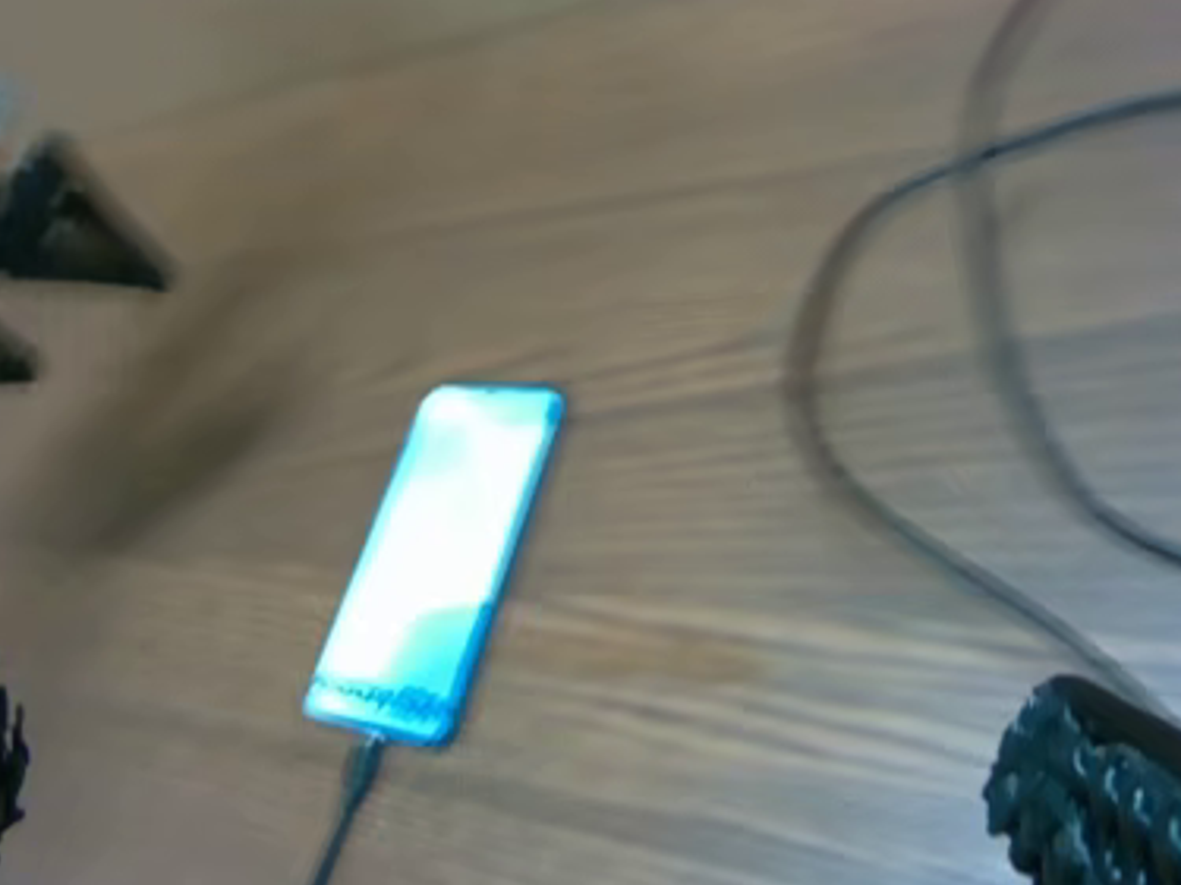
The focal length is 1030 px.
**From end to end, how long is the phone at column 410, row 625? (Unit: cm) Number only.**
15.9

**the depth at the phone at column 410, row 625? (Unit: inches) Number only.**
16.6

